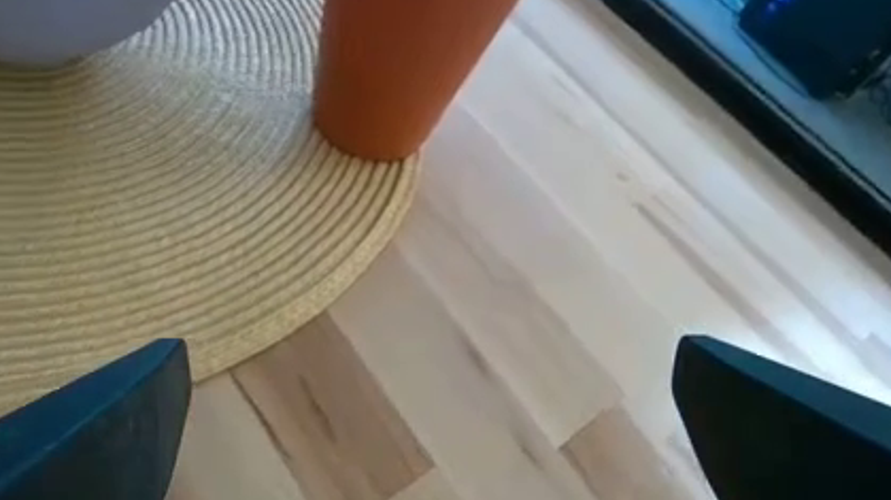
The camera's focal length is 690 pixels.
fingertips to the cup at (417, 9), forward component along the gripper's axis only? 150 millimeters.
